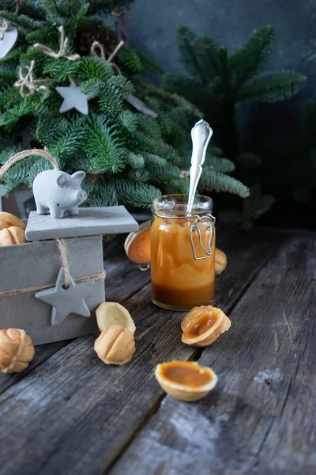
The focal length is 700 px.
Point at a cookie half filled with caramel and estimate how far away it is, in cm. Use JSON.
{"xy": [186, 379], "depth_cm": 47.6}
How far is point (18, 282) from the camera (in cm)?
53.1
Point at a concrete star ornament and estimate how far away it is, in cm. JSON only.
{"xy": [66, 298], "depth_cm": 53.9}
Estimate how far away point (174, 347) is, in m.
0.542
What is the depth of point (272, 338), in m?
0.556
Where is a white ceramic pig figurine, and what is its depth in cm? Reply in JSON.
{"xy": [58, 193], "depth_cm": 54.2}
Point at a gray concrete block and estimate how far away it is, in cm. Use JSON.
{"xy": [81, 223], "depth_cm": 53.7}
